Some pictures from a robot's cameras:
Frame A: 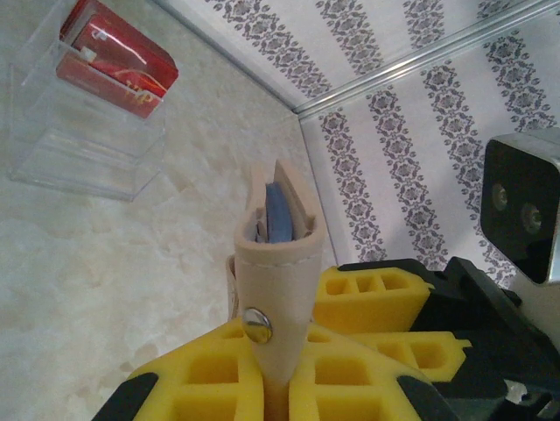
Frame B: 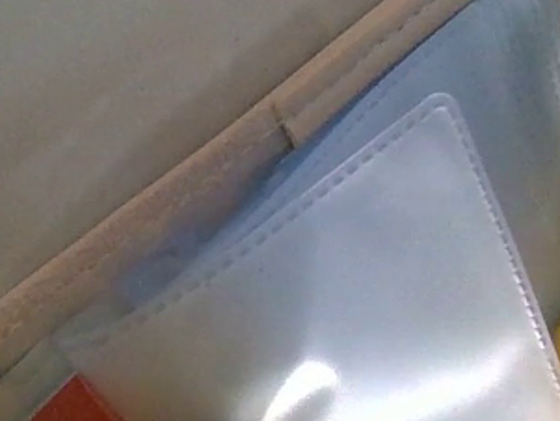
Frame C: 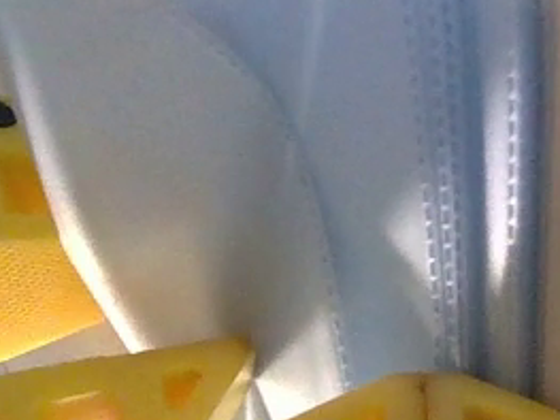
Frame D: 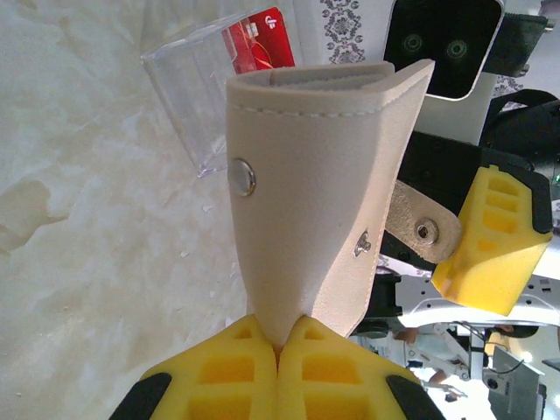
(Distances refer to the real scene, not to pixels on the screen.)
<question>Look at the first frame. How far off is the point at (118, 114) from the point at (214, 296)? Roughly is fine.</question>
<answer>219 millimeters</answer>
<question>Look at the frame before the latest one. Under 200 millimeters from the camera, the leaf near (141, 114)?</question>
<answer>Yes</answer>
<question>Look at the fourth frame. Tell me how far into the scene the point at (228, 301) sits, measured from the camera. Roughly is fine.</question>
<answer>337 millimeters</answer>
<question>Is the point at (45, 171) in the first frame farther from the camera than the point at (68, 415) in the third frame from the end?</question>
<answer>Yes</answer>
